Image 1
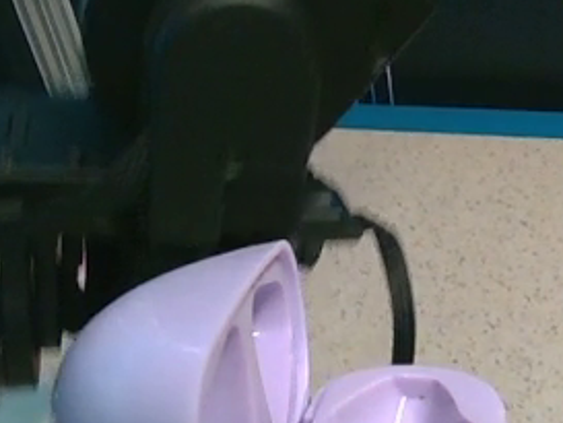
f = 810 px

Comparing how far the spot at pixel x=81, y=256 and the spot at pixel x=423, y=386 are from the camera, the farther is the spot at pixel x=81, y=256.
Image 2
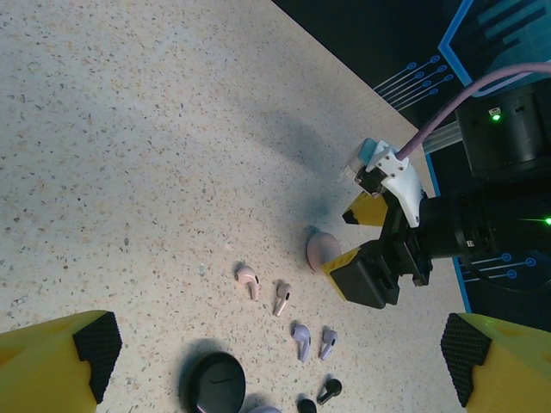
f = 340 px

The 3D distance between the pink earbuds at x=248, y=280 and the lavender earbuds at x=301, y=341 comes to 9 centimetres.
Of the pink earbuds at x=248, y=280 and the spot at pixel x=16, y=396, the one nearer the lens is the spot at pixel x=16, y=396.
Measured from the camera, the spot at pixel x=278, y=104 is 43 centimetres away.
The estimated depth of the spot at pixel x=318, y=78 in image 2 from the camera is 54 centimetres.
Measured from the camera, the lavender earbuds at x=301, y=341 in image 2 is 32 centimetres away.
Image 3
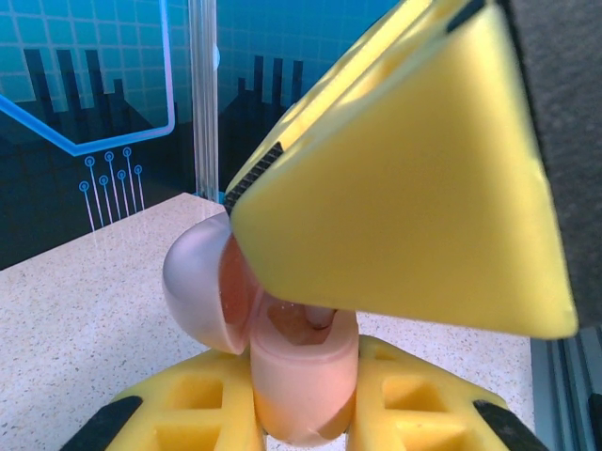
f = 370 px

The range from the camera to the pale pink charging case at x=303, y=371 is 6 centimetres.
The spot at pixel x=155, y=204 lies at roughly 76 centimetres from the camera.
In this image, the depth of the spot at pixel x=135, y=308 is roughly 49 centimetres.
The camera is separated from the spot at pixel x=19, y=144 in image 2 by 21 centimetres.
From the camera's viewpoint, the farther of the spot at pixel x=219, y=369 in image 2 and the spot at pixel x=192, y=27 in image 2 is the spot at pixel x=192, y=27 in image 2.
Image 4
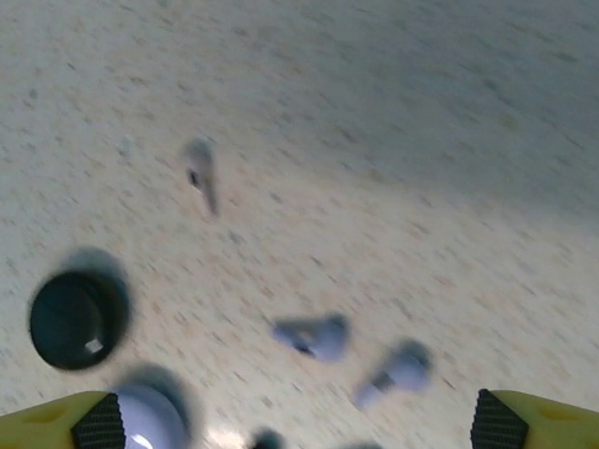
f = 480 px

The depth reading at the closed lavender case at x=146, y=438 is 21 centimetres.
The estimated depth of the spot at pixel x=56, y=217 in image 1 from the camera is 19 centimetres.
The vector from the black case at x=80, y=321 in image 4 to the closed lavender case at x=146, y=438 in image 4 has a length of 6 centimetres.
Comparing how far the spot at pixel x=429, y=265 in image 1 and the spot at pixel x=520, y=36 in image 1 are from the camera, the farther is the spot at pixel x=520, y=36 in image 1.
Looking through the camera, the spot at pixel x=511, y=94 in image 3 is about 3 centimetres away.
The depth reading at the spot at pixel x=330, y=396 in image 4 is 20 centimetres.
